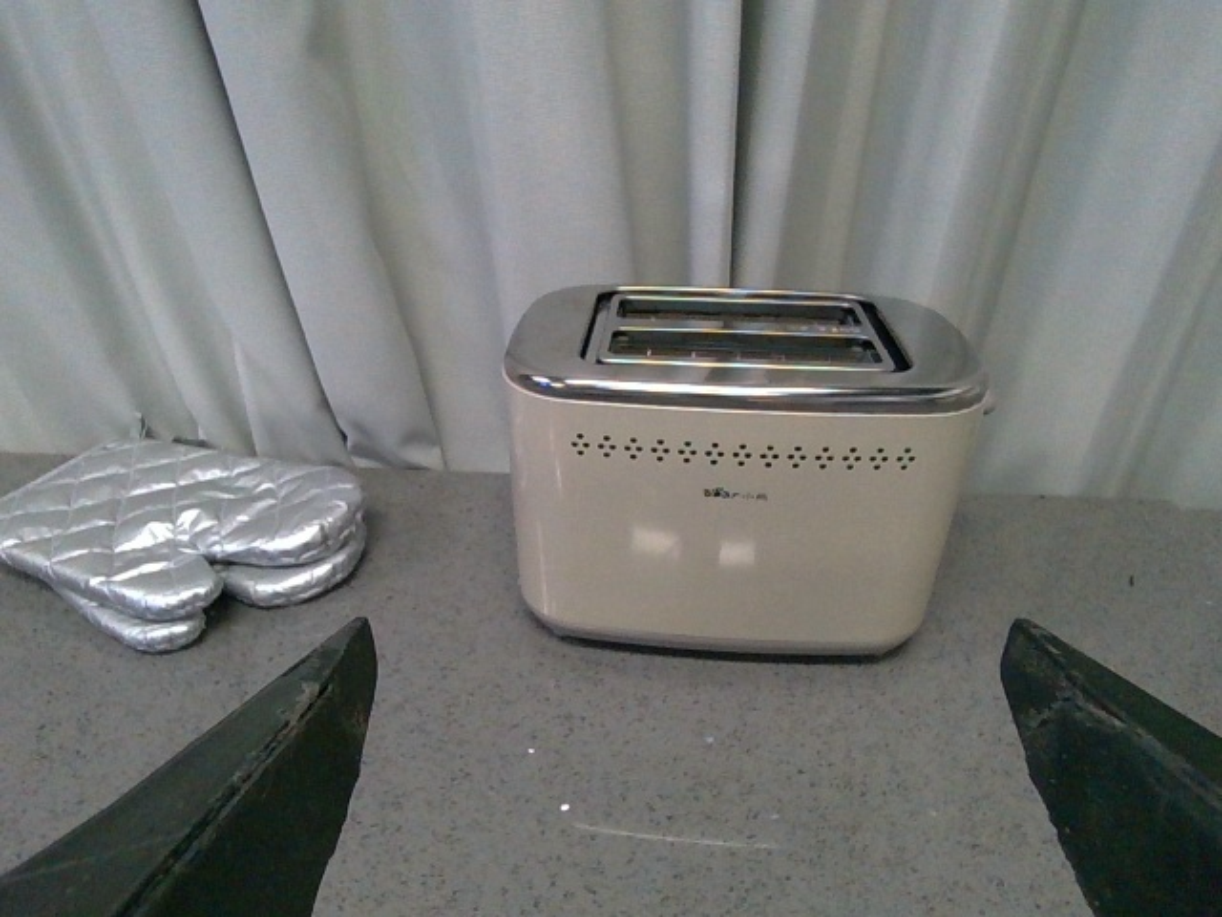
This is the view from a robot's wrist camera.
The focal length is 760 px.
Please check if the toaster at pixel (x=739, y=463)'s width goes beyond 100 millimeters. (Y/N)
Y
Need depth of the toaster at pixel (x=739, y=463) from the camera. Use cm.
38.1 centimeters
